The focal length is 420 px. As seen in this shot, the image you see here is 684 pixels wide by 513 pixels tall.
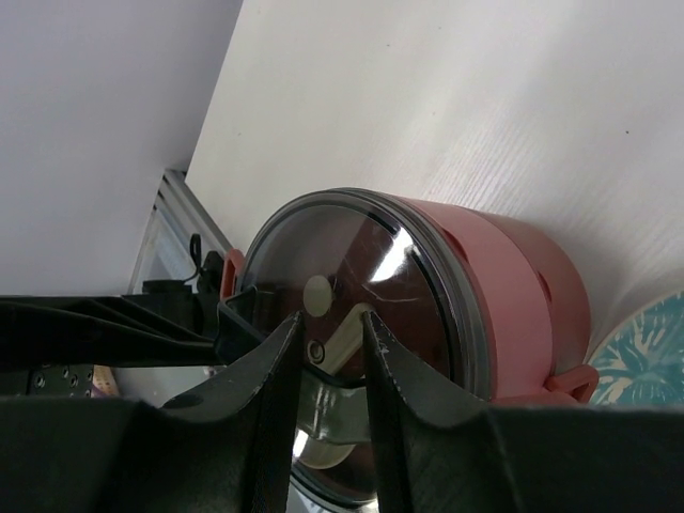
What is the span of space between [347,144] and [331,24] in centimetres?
13.0

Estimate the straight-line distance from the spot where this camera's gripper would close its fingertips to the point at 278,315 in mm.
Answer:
71

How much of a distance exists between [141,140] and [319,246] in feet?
1.878

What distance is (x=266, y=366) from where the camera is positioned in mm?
93

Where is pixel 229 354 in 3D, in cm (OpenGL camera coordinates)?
(-4.9, -4.1, -18.1)

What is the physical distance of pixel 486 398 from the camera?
0.463 ft

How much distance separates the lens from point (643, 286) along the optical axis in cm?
25.0

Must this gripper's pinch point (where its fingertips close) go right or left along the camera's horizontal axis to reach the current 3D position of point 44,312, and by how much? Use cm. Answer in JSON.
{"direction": "left", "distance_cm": 9.9}

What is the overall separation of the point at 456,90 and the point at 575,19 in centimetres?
8.9

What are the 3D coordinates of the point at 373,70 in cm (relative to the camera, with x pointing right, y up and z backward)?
(3.0, 17.9, -39.2)

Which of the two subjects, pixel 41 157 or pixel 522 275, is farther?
pixel 41 157

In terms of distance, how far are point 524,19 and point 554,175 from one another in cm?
11.6

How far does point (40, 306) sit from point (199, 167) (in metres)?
0.511

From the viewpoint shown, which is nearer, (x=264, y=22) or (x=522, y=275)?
(x=522, y=275)

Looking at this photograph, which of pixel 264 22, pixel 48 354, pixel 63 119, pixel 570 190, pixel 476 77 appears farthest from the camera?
pixel 63 119

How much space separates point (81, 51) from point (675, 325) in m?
0.674

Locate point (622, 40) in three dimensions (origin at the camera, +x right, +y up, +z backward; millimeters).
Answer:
(174, 136, -256)

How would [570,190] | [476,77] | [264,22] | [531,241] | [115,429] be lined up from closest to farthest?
[115,429], [531,241], [570,190], [476,77], [264,22]

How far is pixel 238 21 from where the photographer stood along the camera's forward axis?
54.5 cm

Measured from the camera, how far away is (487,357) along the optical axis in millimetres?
143

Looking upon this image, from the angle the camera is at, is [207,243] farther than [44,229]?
No

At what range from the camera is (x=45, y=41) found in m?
0.506

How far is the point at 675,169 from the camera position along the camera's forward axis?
239 millimetres

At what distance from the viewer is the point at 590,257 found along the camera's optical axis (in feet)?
0.884

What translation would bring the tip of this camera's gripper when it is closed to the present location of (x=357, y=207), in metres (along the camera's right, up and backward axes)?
(0.010, 0.041, -0.022)

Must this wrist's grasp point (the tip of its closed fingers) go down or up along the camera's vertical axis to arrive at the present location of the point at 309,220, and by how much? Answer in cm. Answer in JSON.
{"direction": "up", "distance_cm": 3.8}

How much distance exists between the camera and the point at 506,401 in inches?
5.84
